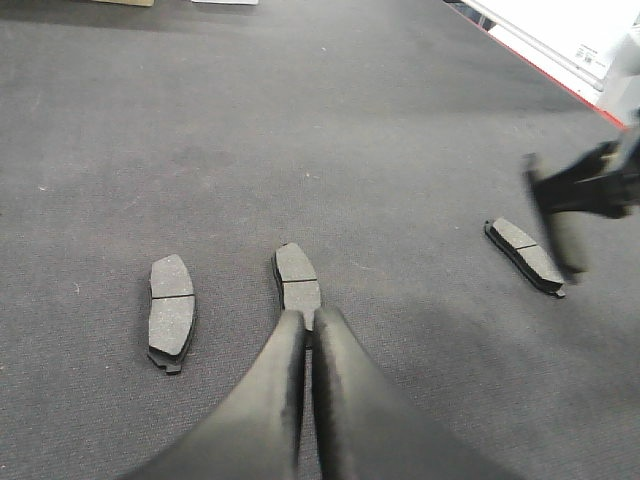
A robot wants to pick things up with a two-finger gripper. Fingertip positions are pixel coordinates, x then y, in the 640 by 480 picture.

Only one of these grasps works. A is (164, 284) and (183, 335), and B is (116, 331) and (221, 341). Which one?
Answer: B

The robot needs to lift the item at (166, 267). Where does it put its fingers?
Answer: [[136, 310], [208, 306]]

